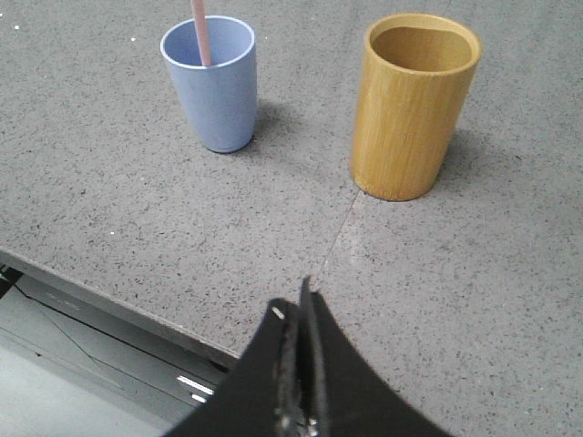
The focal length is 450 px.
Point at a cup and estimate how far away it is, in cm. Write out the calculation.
Pixel: (214, 83)
Endpoints: (175, 85), (256, 82)
Size in the image = √((256 - 175)² + (85 - 82)²) = 81 px
Actual size ≈ 6.9 cm
Depth = focal length × actual size / size in the image = 450 × 6.9 / 81 = 38.3 cm
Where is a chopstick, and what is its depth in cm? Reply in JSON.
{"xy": [199, 31], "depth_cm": 31.5}
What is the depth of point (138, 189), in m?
0.415
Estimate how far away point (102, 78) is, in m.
0.525
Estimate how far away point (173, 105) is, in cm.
49.2
